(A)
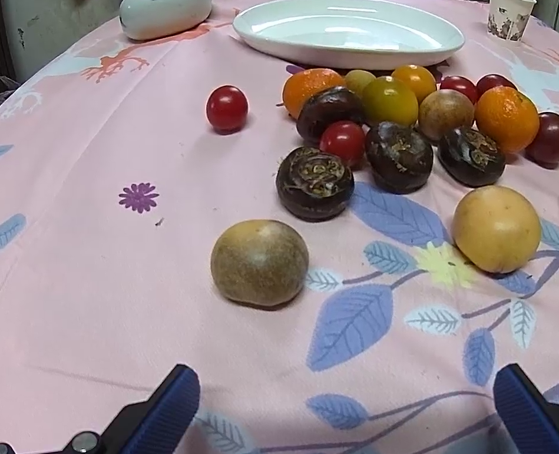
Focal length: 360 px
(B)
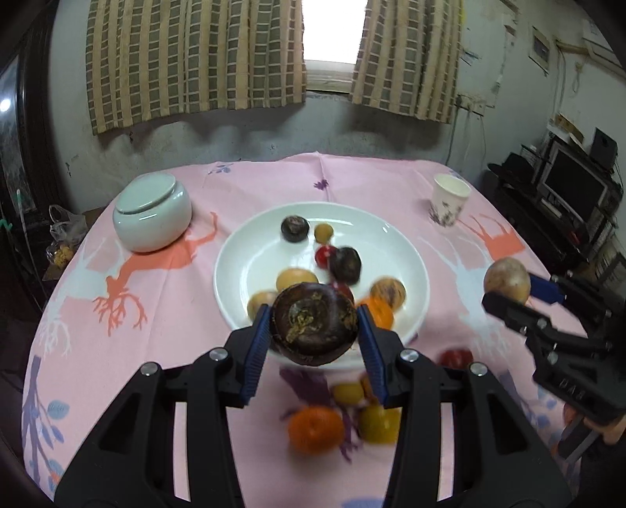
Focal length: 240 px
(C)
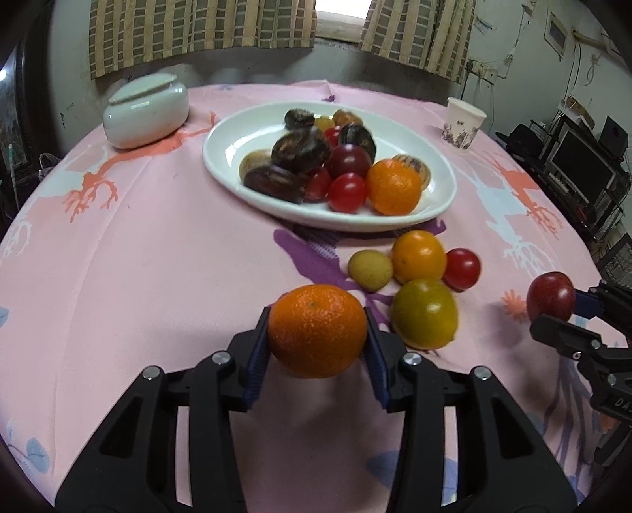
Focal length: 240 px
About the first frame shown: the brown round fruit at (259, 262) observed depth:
14 cm
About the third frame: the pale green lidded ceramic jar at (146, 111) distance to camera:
21 cm
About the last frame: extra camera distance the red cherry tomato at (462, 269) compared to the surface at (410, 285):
3 cm
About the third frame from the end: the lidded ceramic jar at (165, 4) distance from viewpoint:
41 cm
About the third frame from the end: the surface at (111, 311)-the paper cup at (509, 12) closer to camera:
the surface at (111, 311)
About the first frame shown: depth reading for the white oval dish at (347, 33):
39 cm
